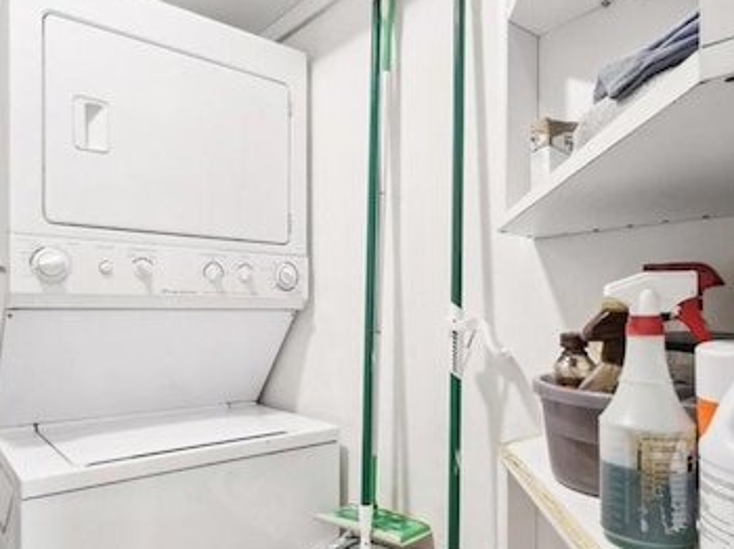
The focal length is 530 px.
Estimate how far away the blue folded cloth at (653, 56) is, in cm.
64.4
